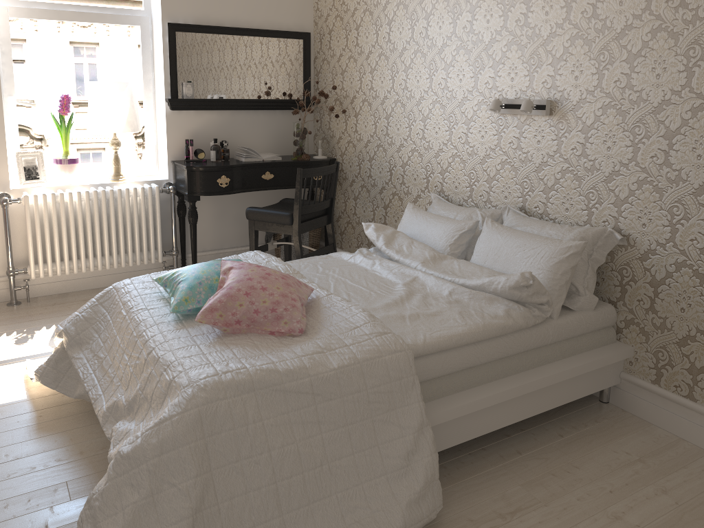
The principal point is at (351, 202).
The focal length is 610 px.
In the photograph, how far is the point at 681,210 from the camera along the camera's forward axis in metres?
2.26

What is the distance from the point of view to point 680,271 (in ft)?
7.48

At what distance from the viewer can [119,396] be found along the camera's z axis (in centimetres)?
199

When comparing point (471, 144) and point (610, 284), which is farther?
point (471, 144)

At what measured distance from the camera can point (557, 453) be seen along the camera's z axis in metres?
2.21

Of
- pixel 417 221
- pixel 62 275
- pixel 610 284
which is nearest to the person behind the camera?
pixel 610 284

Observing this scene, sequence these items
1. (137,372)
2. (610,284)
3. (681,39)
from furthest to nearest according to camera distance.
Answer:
(610,284) > (681,39) > (137,372)

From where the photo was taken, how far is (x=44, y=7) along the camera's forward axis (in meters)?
3.85

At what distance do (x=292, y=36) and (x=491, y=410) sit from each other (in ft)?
10.4

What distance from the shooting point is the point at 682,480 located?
81.1 inches

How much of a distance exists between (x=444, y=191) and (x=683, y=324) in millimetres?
1439

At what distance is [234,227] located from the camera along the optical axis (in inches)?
176

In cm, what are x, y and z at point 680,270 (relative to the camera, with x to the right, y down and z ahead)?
(123, 25, 228)

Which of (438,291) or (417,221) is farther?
(417,221)

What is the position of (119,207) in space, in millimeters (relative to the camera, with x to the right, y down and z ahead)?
(-1483, 28, 3866)

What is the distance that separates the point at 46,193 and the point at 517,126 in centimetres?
279

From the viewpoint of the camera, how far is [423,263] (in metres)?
2.72

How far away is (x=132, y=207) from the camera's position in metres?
3.98

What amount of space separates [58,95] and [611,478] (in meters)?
3.76

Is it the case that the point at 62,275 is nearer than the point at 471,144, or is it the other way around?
the point at 471,144

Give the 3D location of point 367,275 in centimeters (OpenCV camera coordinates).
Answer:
(7, 33, 273)

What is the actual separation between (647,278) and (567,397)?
0.57 m

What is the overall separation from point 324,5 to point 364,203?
148 cm
